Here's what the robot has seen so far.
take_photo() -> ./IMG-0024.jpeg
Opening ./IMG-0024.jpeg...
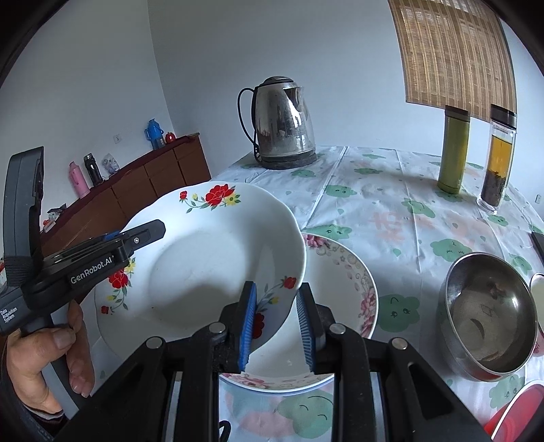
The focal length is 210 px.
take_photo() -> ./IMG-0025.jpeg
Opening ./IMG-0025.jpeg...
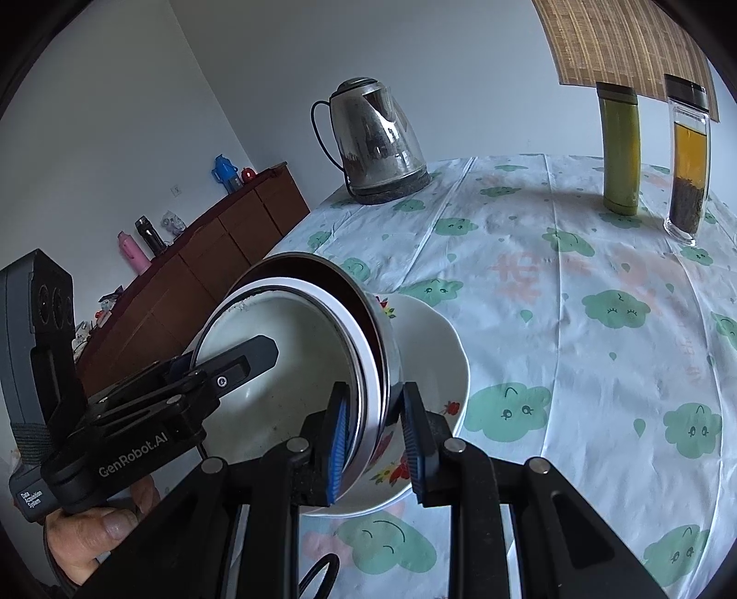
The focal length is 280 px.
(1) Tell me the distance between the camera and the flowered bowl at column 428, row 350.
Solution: 7.5 inches
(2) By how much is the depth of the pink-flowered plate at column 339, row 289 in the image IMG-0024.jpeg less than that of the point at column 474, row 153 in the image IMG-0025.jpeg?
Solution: 49.0 inches
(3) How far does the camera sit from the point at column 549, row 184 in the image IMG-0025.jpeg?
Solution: 14.3 inches
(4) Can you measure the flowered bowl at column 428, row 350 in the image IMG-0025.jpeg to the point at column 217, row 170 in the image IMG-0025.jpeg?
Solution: 103.0 inches
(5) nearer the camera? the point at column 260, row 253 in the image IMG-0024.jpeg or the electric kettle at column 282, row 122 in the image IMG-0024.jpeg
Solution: The point at column 260, row 253 in the image IMG-0024.jpeg
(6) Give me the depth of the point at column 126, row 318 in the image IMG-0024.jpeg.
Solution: 4.6 inches
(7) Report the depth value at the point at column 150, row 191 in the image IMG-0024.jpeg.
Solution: 68.7 inches
